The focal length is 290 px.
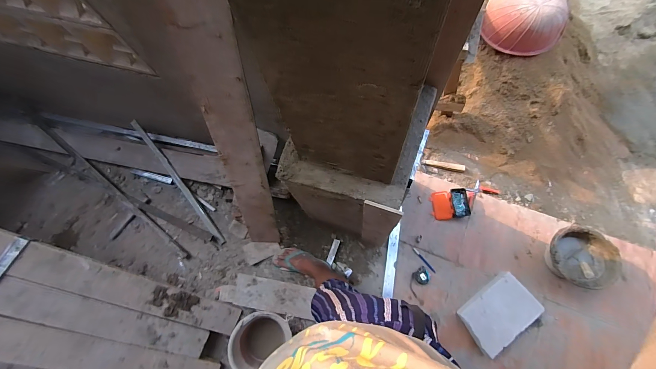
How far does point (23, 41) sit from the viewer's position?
1.070 m

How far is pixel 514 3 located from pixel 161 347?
81.71 inches

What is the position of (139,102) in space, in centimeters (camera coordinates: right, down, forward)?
(-90.6, -39.6, 138.9)

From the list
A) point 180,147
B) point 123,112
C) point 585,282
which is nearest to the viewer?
point 585,282

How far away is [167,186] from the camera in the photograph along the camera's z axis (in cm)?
153.5

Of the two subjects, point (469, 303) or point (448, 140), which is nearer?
point (469, 303)

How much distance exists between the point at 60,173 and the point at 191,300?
3.792 feet

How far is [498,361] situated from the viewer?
1.183 metres

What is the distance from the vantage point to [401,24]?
0.289 metres

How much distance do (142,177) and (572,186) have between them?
226.0 cm

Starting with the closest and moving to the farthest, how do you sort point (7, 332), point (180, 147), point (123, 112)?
point (7, 332) < point (123, 112) < point (180, 147)

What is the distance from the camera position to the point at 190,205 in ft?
4.855

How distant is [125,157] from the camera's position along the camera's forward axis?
1563 millimetres

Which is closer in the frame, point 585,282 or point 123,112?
point 585,282

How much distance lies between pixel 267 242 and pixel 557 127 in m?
1.561

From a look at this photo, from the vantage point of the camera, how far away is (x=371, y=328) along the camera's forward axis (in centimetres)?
42.0

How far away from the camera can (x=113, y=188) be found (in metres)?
1.492

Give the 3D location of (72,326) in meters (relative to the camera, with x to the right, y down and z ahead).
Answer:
(-0.889, 0.495, 1.005)

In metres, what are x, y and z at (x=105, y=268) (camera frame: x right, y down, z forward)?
(-0.805, 0.302, 1.043)

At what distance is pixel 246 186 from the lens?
1025 millimetres

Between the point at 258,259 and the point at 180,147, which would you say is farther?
the point at 180,147

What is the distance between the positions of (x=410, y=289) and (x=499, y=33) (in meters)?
1.274

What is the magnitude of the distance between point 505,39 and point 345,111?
1329mm
